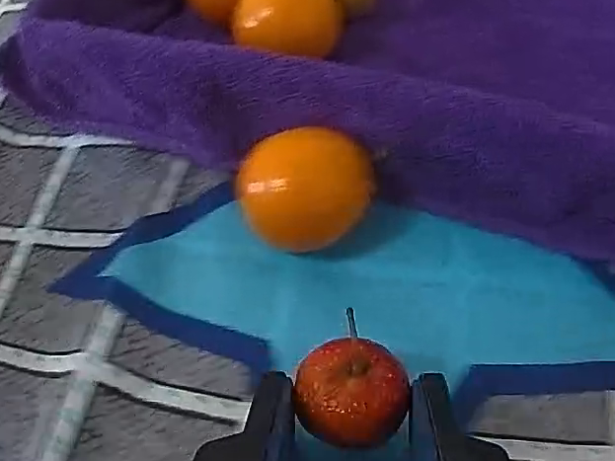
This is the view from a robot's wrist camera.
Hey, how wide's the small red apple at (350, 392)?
0.9 inches
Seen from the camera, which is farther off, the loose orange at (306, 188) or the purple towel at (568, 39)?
The purple towel
